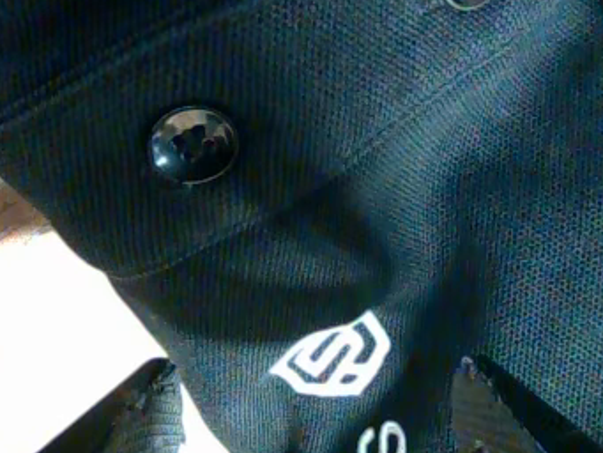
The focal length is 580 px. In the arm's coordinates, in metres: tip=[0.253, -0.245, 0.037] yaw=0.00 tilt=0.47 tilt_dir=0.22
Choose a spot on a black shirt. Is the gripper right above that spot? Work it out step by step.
Black shirt: at (563, 218)
Going straight down, the gripper lands at: (300, 368)
Offset right in the image ~ 0.048 m
Offset up in the image ~ 0.023 m
Image right, in the arm's axes = (cos(yaw), sin(yaw)) = (cos(0.00), sin(0.00)) = (1.000, 0.000)
Image up, in the arm's axes = (-sin(yaw), cos(yaw)) = (0.000, 1.000)
Move = offset right * image right + offset up * image up = 0.048 * (1.000, 0.000) + 0.023 * (0.000, 1.000) = (0.048, 0.023) m
New position = tip + move = (0.253, -0.245) + (0.048, 0.023) = (0.301, -0.222) m
Distance to move = sqrt(0.048**2 + 0.023**2) = 0.053 m
Lined up (within 0.02 m)? 0.053 >= 0.02, so no
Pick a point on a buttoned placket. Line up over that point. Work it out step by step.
Buttoned placket: at (278, 94)
Going straight down, the gripper lands at: (300, 368)
Offset right in the image ~ -0.005 m
Offset up in the image ~ 0.049 m
Image right, in the arm's axes = (cos(yaw), sin(yaw)) = (cos(0.00), sin(0.00)) = (1.000, 0.000)
Image up, in the arm's axes = (-sin(yaw), cos(yaw)) = (0.000, 1.000)
Move = offset right * image right + offset up * image up = -0.005 * (1.000, 0.000) + 0.049 * (0.000, 1.000) = (-0.005, 0.049) m
New position = tip + move = (0.253, -0.245) + (-0.005, 0.049) = (0.248, -0.196) m
Distance to move = sqrt((-0.005)**2 + 0.049**2) = 0.049 m
Already lined up (within 0.02 m)? 0.049 >= 0.02, so no
